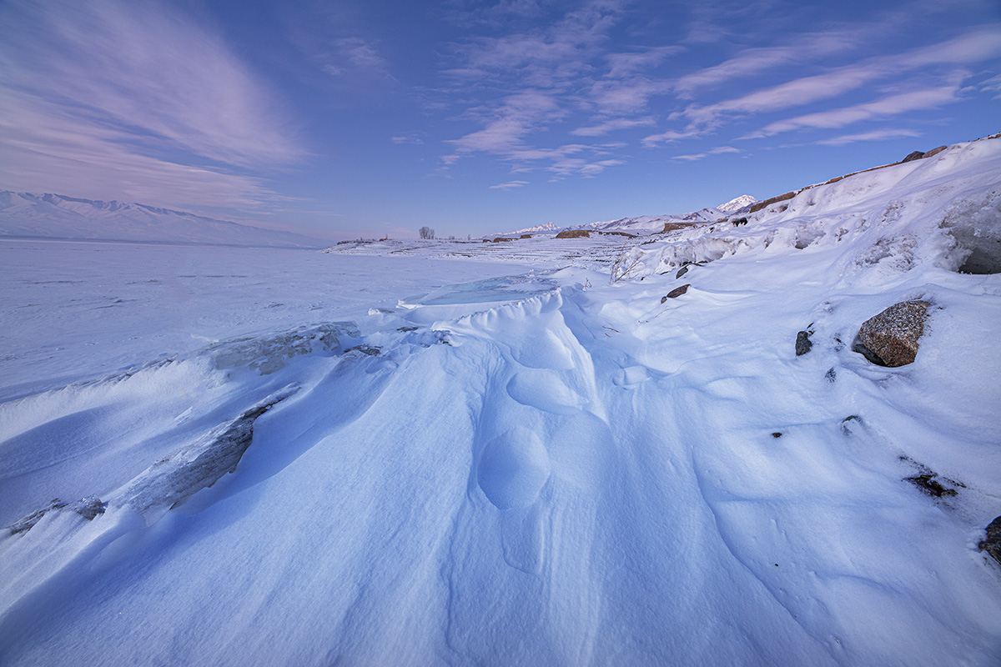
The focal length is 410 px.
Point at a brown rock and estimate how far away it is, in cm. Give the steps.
Pixel: (894, 333)
Endpoints: (866, 357), (928, 303)
Apparent span = sqrt((928 - 866)^2 + (357 - 303)^2) = 82 px
Real span: about 60.0 cm
Depth = focal length * real span / apparent span = 410 * 60.0 / 82 = 300.0 cm
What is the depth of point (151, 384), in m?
3.74
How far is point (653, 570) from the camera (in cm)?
239.4
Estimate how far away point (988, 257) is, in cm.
306.6
